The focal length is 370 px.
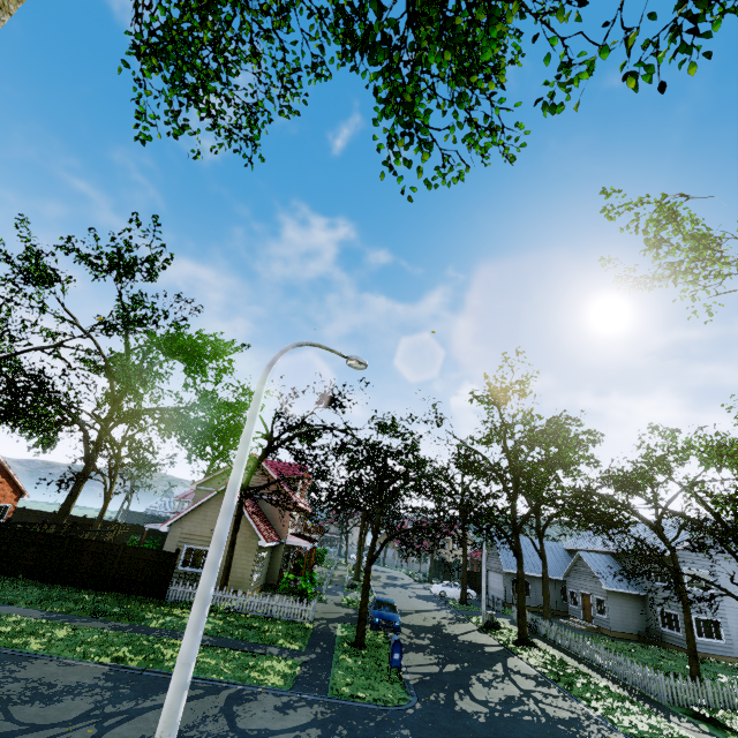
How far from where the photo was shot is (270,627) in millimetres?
17688

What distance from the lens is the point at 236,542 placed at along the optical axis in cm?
2422

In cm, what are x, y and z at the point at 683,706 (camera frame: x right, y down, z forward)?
(1333, 1430, 1565)

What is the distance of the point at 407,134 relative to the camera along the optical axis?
10.3 m

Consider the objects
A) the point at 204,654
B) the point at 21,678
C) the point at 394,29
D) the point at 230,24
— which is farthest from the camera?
the point at 204,654

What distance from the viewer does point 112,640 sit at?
13.6 m

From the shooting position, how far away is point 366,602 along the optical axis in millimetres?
17594

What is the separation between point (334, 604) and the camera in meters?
25.9

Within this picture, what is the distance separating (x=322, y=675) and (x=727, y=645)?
1171 inches

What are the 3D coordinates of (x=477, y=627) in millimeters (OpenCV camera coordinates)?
(7701, 18295, 26078)

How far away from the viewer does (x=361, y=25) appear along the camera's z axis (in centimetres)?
1150

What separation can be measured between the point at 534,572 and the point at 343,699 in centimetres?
3209

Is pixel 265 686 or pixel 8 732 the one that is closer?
pixel 8 732

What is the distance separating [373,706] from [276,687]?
3.16m

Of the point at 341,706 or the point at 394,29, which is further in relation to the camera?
the point at 341,706

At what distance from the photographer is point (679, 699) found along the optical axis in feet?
51.3

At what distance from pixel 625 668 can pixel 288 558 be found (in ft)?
76.3

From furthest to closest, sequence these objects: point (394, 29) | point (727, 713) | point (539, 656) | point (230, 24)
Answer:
point (539, 656) → point (727, 713) → point (230, 24) → point (394, 29)

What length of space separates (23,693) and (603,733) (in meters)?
17.2

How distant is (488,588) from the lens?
4122cm

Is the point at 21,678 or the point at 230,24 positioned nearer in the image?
the point at 21,678

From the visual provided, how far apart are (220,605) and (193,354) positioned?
2445 centimetres

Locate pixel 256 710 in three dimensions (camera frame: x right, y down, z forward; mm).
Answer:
(-3152, 9584, 10344)
